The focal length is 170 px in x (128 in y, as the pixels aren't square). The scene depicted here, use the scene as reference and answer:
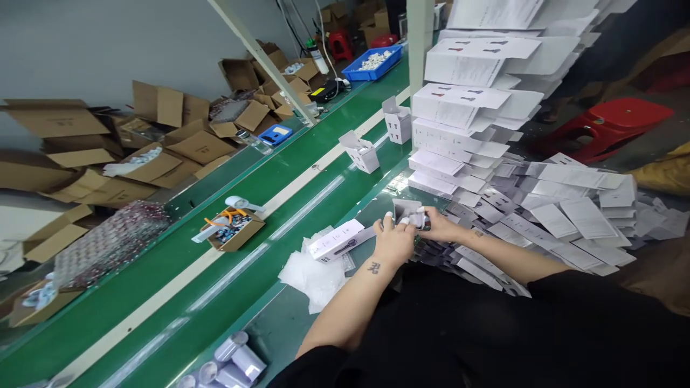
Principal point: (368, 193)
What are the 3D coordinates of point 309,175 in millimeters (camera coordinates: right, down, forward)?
(-294, -122, 842)

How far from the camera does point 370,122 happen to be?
0.943m

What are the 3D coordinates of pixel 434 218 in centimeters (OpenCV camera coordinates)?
(16.1, 8.0, 41.1)

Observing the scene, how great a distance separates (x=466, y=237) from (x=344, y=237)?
0.349m

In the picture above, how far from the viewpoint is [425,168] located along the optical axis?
58.9 cm

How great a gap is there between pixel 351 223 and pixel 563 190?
0.828 m

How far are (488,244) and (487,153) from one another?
303 mm

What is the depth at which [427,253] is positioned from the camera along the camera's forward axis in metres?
1.091

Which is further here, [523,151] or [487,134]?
[523,151]

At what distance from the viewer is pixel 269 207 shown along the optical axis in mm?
796

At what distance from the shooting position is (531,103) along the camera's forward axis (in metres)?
0.339

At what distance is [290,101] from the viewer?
94.0cm

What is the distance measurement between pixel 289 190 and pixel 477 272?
1026 millimetres

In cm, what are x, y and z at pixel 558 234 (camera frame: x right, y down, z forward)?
(73.6, 21.2, 65.3)

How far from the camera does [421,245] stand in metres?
1.035

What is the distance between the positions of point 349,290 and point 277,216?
672 mm

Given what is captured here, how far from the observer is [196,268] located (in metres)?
0.707

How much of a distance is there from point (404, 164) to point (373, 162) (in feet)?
0.513

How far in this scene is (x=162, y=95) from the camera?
1.941 m
